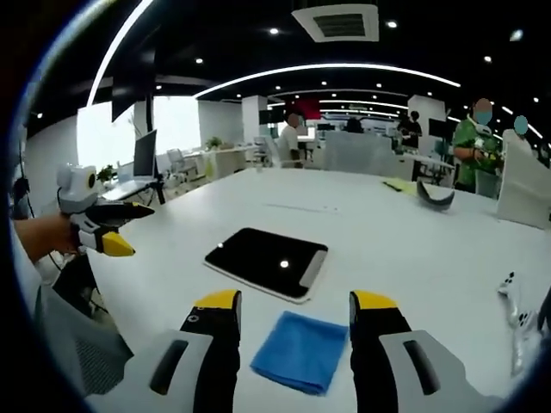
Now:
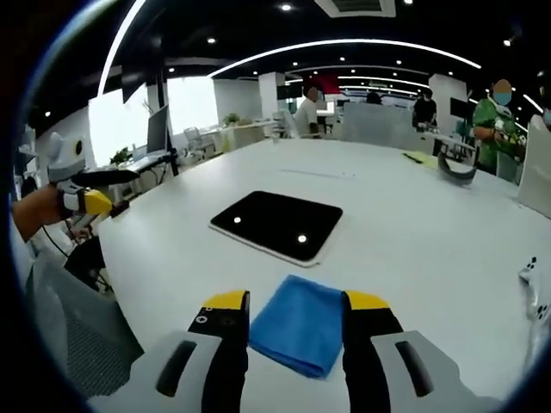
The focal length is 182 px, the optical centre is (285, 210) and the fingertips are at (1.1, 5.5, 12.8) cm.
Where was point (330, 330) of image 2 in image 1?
[326, 356]
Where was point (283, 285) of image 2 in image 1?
[280, 320]
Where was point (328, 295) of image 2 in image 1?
[322, 328]
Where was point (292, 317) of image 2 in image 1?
[291, 348]
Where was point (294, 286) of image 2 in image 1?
[290, 322]
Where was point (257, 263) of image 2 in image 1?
[253, 300]
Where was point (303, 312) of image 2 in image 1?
[301, 344]
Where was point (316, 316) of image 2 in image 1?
[312, 346]
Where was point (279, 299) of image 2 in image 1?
[278, 333]
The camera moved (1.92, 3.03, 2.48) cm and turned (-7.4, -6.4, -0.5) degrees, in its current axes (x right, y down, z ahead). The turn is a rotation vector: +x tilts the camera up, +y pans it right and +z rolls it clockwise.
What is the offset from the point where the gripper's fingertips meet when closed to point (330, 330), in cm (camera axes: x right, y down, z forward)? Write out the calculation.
Same point in image 1: (326, 356)
Lens distortion: too large to triangulate
Estimated depth ≈ 14.6 cm
Right of the camera ≈ 4.3 cm
Down from the camera ≈ 11.8 cm
Offset = (right, down, depth) − fingertips = (4.3, 11.8, 14.6) − (1.1, 5.5, 12.8) = (3.2, 6.3, 1.8) cm
If I closed now, would that point be between the fingertips? no
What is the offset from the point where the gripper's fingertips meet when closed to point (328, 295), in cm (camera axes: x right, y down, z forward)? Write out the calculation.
Same point in image 1: (322, 328)
Lens distortion: too large to triangulate
Estimated depth ≈ 18.2 cm
Right of the camera ≈ 4.7 cm
Down from the camera ≈ 9.4 cm
Offset = (right, down, depth) − fingertips = (4.7, 9.4, 18.2) − (1.1, 5.5, 12.8) = (3.6, 3.9, 5.4) cm
If I closed now, would that point be between the fingertips? no
